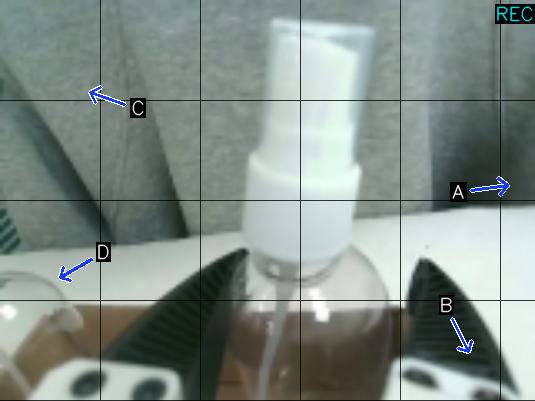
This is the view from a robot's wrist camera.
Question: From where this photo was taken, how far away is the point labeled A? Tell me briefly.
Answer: Roughly 0.261 meters from the viewpoint.

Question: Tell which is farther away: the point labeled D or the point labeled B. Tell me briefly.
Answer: The point labeled D is more distant.

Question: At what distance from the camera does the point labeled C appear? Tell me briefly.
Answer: Maybe 0.247 meters.

